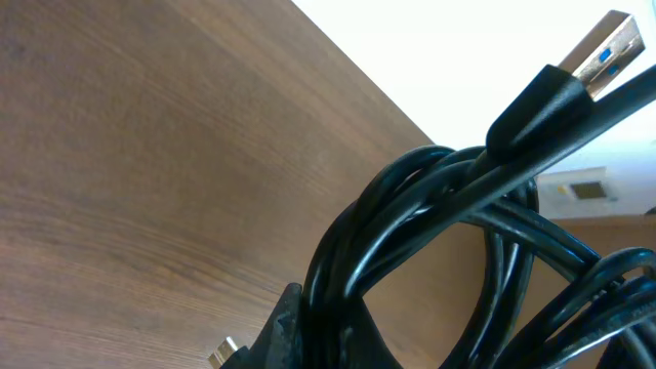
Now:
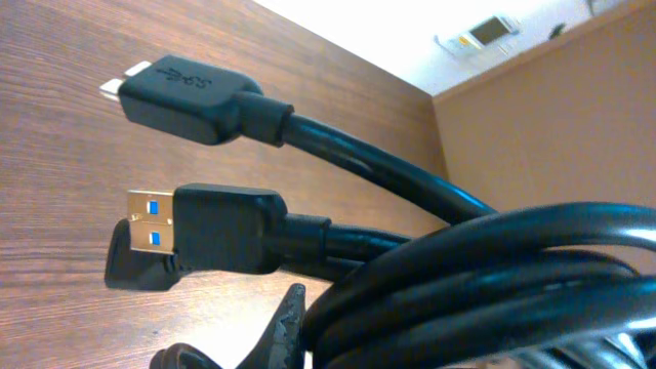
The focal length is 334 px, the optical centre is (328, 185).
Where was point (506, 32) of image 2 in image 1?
[604, 196]
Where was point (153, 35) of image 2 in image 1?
[325, 118]
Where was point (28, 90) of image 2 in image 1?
[243, 140]
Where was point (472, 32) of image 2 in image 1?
[572, 186]
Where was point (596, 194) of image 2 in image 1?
out of view
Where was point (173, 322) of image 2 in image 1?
hidden
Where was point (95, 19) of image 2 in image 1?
[296, 100]
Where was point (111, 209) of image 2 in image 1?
[258, 243]
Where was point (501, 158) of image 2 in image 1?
hidden
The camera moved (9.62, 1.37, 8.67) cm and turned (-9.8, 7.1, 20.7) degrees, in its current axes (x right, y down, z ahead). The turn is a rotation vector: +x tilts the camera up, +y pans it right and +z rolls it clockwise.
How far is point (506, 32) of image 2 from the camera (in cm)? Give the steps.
Match in image 1: (604, 196)
Lens distortion: small
With the camera's turn undone = (604, 196) rotated by (9.8, -7.1, -20.7) degrees = (526, 55)
Disparity in y = 55 − 32 = 23 px
Pixels from centre = 55 − 185 = -130 px
Depth = (focal length × move down − pixels from centre × move ahead) ÷ disparity = (334 × 1.37 − (-130) × 8.67) ÷ 23 = (457.58 − (-1127.1)) ÷ 23 = 1584.68 ÷ 23 = 68.9 cm
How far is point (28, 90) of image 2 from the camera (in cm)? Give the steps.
Match in image 1: (243, 140)
Lens distortion: small
With the camera's turn undone = (243, 140) rotated by (9.8, -7.1, -20.7) degrees = (173, 122)
Disparity in x = 173 − 28 = 145 px
Pixels from centre = 173 − 328 = -155 px
Depth = (focal length × move right − pixels from centre × move ahead) ÷ disparity = (334 × 9.62 − (-155) × 8.67) ÷ 145 = (3213.08 − (-1343.85)) ÷ 145 = 4556.93 ÷ 145 = 31.4 cm
